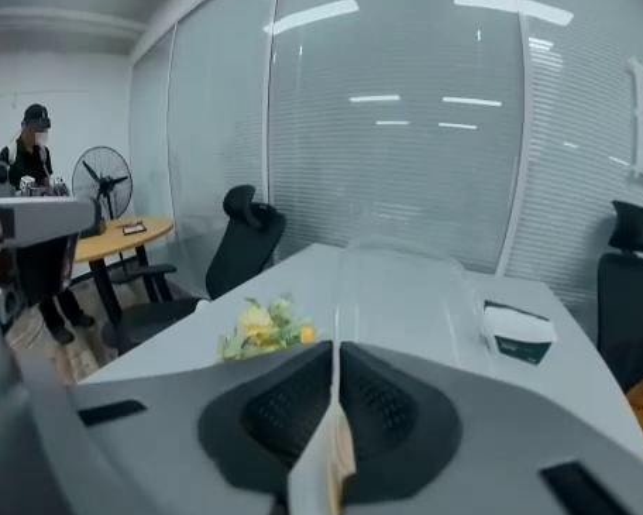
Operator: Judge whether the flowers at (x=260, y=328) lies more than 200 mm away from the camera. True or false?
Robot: True
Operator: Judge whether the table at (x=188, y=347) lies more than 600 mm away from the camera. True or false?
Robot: False
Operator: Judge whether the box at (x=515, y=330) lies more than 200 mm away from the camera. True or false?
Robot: True
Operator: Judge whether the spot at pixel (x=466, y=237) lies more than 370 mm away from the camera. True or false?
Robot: True
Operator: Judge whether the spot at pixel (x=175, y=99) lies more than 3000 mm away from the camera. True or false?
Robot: False
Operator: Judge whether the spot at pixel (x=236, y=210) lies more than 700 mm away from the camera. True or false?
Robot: True
